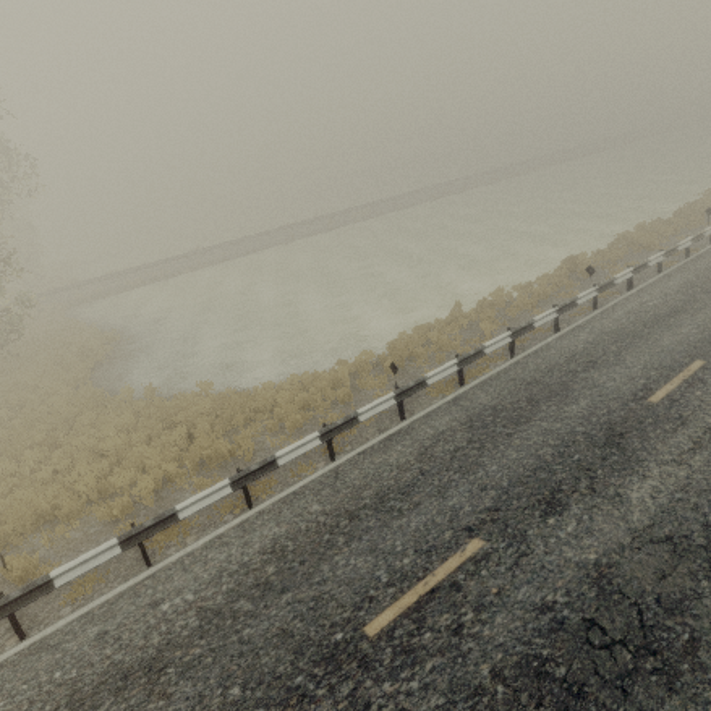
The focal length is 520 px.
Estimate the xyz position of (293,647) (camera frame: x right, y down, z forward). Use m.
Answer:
(-0.82, 3.75, 6.82)

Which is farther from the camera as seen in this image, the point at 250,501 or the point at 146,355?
the point at 146,355

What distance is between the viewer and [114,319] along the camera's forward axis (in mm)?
28306

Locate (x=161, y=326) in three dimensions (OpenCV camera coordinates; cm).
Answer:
(-972, -148, 2523)

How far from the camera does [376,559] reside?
7.99 meters

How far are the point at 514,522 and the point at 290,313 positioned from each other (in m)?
17.2

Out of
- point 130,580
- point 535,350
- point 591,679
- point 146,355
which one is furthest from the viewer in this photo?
point 146,355

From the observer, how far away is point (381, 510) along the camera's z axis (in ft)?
29.6

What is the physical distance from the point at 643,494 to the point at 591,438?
1.66 m

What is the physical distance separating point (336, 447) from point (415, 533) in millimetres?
3466

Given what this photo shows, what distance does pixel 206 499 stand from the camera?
9190 millimetres

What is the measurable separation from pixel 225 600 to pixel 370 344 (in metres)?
11.6

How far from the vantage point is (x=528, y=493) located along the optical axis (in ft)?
28.8

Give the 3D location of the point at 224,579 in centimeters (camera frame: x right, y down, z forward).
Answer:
(-208, 349, 818)

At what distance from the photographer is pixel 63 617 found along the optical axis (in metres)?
8.09

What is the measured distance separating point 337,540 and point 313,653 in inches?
79.3

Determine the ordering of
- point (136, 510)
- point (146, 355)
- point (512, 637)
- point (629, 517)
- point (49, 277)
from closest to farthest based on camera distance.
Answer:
1. point (512, 637)
2. point (629, 517)
3. point (136, 510)
4. point (146, 355)
5. point (49, 277)

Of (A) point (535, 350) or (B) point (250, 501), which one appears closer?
(B) point (250, 501)

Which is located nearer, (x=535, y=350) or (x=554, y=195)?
(x=535, y=350)

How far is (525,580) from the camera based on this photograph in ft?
23.7

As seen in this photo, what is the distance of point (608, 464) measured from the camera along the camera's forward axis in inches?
360
